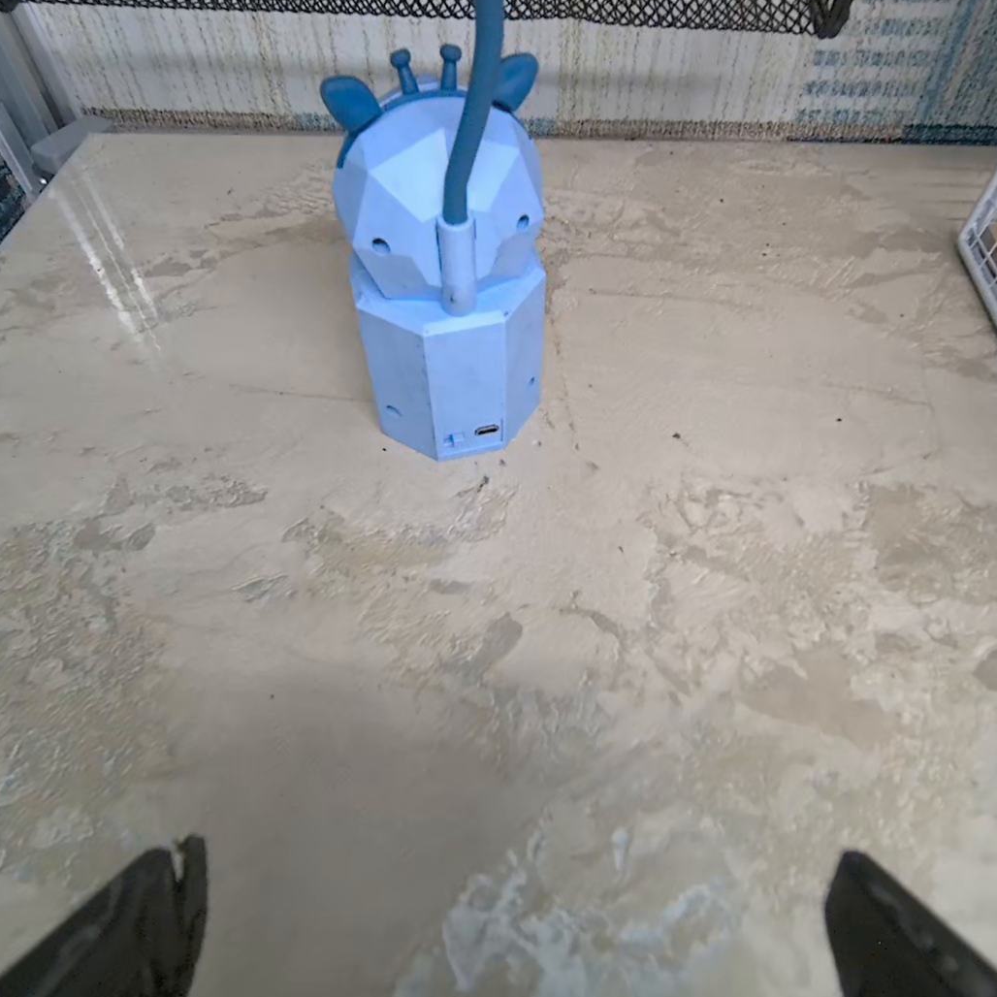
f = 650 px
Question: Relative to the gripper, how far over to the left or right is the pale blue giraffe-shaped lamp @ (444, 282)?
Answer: 19 millimetres to the left

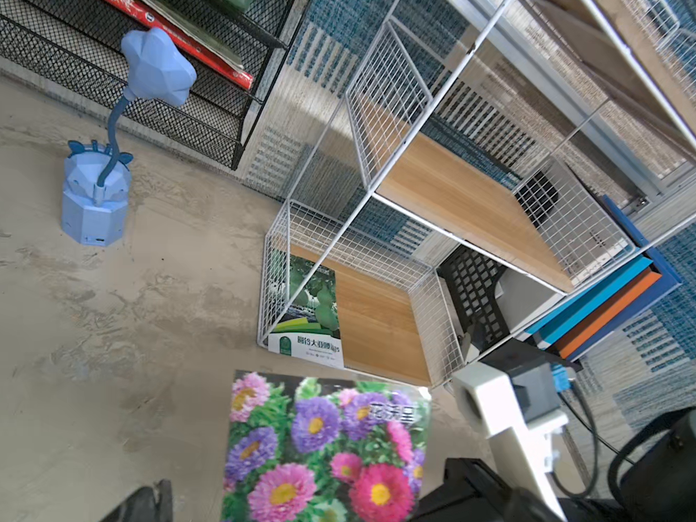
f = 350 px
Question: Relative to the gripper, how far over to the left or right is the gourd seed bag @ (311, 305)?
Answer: 36 millimetres to the left

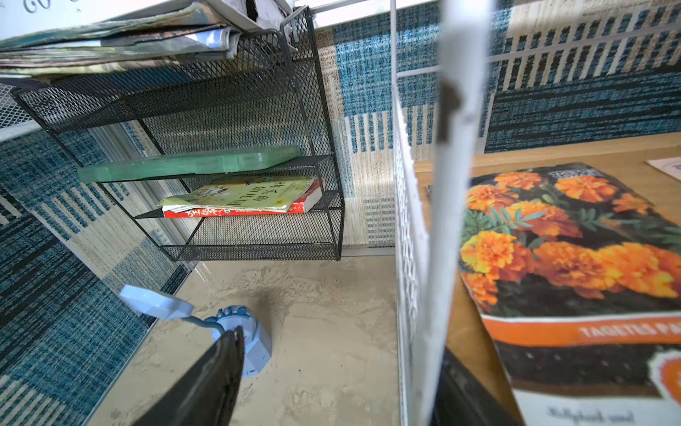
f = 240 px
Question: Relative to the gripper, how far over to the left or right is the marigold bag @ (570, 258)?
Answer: 115 millimetres to the right

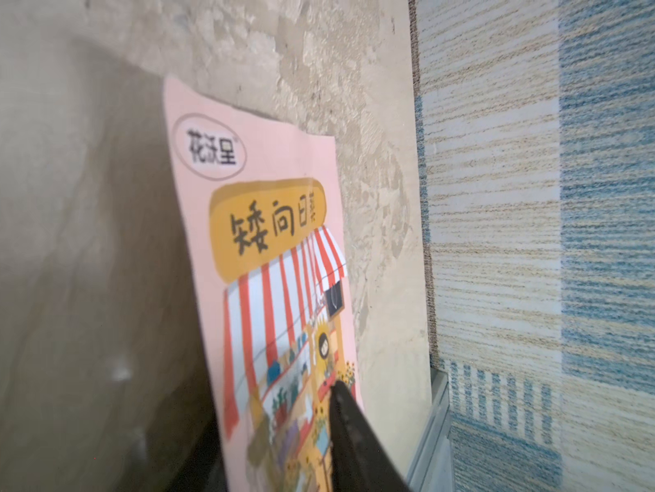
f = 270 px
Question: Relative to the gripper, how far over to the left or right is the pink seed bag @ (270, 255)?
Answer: 6 millimetres to the left

